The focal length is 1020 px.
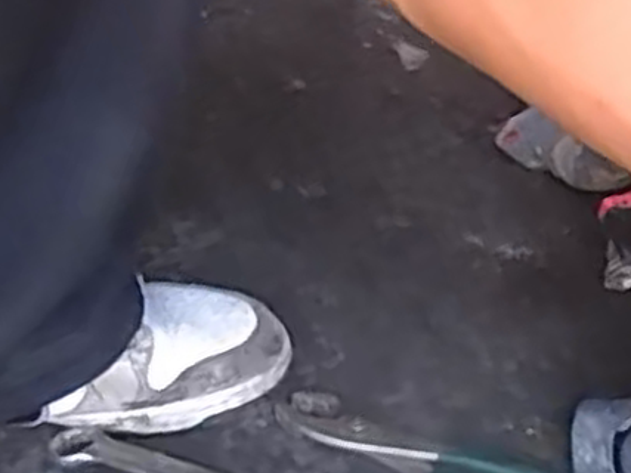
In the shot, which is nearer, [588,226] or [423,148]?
[588,226]

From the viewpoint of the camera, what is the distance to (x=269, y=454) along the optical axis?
1.754 ft

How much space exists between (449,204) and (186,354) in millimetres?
321

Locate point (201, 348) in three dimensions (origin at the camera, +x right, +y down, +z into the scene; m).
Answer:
(-0.059, 0.058, 0.534)

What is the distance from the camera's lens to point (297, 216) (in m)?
0.77

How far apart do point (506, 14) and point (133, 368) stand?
0.953 ft

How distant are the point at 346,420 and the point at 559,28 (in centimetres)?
29.8

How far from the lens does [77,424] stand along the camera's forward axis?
20.58 inches

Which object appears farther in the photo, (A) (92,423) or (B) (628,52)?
(A) (92,423)

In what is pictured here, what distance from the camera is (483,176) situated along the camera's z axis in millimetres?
839

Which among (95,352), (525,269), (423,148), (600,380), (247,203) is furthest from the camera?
(423,148)

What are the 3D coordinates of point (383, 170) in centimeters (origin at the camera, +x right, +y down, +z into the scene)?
(5.7, -5.4, 84.3)

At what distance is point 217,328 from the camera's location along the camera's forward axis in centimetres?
54.6

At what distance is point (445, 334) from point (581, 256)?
0.15 metres

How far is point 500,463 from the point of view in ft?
1.71

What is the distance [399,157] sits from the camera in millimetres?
868

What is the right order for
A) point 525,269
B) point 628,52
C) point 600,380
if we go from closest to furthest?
point 628,52 < point 600,380 < point 525,269

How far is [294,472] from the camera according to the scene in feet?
1.72

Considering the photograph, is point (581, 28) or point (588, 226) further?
point (588, 226)

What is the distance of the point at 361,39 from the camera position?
115.4 cm

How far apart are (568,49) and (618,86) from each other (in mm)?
19

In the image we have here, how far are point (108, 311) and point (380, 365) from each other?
18.1 cm

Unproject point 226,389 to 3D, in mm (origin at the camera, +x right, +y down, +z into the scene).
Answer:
(-46, 79, 533)
